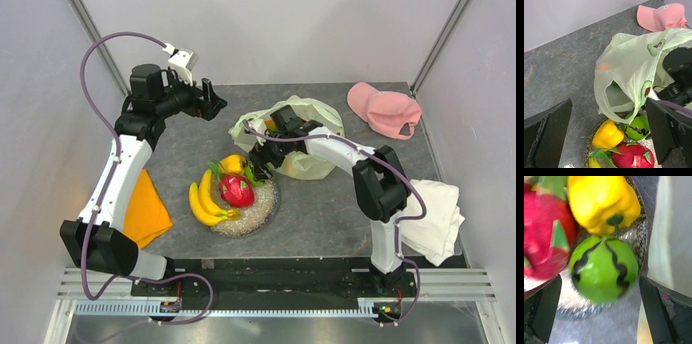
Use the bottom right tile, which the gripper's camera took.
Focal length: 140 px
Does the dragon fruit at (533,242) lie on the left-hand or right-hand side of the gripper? left
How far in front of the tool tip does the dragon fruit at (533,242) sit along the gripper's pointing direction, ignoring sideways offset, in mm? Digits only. 23
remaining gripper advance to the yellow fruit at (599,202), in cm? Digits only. 4.9
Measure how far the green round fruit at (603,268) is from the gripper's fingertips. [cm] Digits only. 2.2
